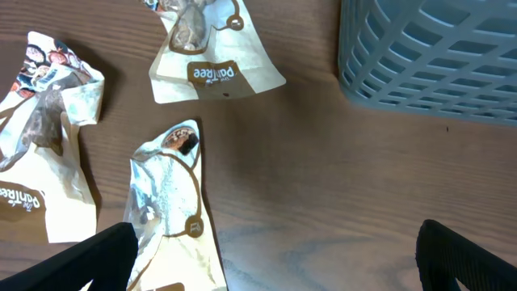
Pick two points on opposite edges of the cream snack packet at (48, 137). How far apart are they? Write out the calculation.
Real span ≈ 23.1 cm
Edge pixels: (43, 242), (54, 39)
Span in the image = sqrt((54 - 43)^2 + (242 - 39)^2) = 203 px
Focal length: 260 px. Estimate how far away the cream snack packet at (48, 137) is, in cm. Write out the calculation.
Distance = focal length * real span / span in the image = 260 * 23.1 / 203 = 29.6 cm
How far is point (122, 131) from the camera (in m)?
0.323
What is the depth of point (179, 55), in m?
0.303
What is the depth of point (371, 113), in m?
0.335
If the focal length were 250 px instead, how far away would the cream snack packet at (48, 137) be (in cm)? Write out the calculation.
Distance = focal length * real span / span in the image = 250 * 23.1 / 203 = 28.4 cm
